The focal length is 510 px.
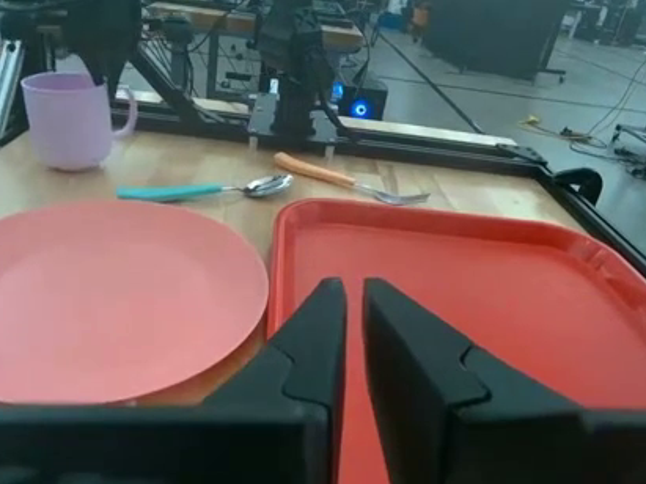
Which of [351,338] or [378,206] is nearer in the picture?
[351,338]

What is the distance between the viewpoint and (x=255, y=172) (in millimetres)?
624

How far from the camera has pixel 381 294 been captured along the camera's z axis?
3.82 inches

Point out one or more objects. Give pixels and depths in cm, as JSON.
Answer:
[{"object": "lilac mug", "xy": [71, 121], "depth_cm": 52.2}]

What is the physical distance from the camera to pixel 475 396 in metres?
0.062

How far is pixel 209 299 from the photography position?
0.395 metres

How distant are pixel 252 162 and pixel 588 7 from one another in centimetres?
512.8

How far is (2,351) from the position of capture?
313 mm

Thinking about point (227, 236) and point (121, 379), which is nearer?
point (121, 379)

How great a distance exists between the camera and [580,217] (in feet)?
2.109

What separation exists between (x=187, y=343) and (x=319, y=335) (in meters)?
0.287

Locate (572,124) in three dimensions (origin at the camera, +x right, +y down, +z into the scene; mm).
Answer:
(2068, -975, 4235)

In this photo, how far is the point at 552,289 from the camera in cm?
48.8

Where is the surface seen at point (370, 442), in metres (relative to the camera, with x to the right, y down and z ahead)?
(0.027, 0.117, 0.303)

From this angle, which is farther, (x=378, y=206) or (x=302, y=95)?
(x=302, y=95)

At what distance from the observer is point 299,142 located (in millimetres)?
698

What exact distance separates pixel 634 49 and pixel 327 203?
212.82 inches

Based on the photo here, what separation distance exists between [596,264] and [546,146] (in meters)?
3.596
